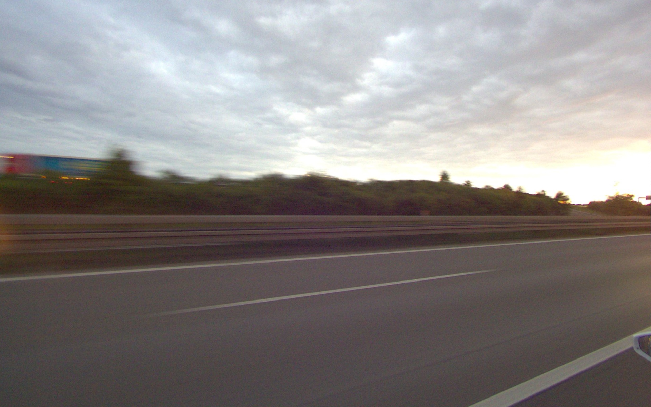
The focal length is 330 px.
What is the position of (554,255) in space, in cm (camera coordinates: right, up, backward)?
(765, -160, -1128)

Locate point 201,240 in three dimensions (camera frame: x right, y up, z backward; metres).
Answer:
(-3.46, -0.90, -9.12)

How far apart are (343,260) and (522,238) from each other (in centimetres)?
1211

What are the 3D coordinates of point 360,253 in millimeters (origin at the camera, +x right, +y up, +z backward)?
(1095, -1511, -11094)

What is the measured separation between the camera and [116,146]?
101ft

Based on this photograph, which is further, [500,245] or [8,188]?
[8,188]

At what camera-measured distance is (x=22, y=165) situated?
38.8 m

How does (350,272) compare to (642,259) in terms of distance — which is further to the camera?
(642,259)

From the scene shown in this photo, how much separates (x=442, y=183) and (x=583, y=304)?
62.5m

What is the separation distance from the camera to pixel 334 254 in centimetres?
1085

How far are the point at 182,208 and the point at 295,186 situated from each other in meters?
14.5

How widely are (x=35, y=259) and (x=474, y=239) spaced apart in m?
15.9

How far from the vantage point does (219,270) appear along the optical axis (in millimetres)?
7799

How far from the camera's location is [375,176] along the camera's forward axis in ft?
198

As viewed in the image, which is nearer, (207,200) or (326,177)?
(207,200)

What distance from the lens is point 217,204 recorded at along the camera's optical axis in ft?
116

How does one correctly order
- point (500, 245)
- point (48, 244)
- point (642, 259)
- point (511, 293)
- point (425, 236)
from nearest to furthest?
1. point (511, 293)
2. point (48, 244)
3. point (642, 259)
4. point (500, 245)
5. point (425, 236)

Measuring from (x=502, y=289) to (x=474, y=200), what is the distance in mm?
65450

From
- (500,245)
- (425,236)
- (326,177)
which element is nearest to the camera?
(500,245)

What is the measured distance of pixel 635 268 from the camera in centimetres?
900

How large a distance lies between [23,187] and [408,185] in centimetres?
5080

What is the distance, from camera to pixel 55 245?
7.54 meters

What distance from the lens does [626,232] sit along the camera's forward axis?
23406 millimetres
